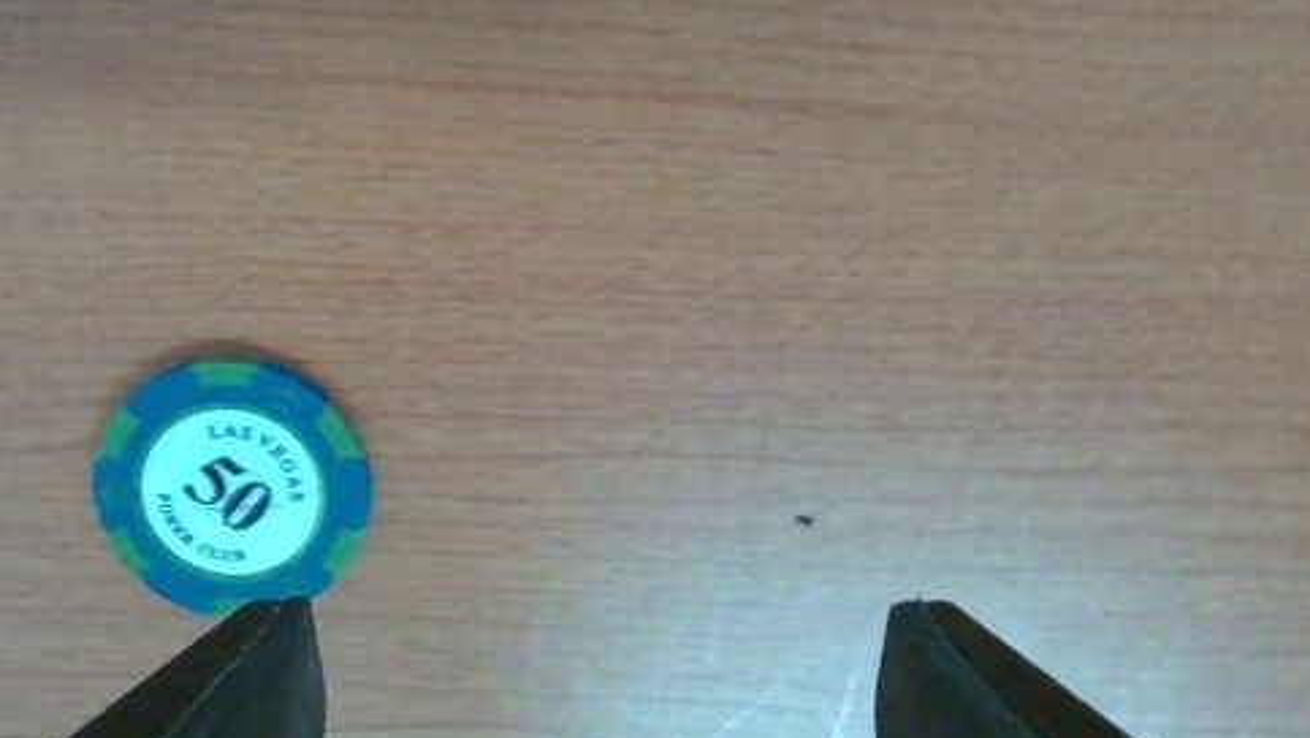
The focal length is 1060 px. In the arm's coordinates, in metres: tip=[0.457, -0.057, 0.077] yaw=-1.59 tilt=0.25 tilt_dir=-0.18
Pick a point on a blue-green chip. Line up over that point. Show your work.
Blue-green chip: at (234, 492)
Going straight down, the gripper lands at: (585, 439)
Offset right in the picture: about -0.051 m
Offset up in the picture: about -0.006 m
Picture right, in the arm's axes = (cos(yaw), sin(yaw)) = (cos(-1.59), sin(-1.59)) = (-0.019, -1.000)
Picture up, in the arm's axes = (-sin(yaw), cos(yaw)) = (1.000, -0.019)
Move = offset right * picture right + offset up * picture up = -0.051 * (-0.019, -1.000) + (-0.006) * (1.000, -0.019) = (-0.005, 0.051) m
Target = tip + move = (0.457, -0.057) + (-0.005, 0.051) = (0.452, -0.006) m
Length of the move = sqrt((-0.005)^2 + 0.051^2) = 0.051 m
Lined up already (within 0.02 m)? 0.051 >= 0.02, so no
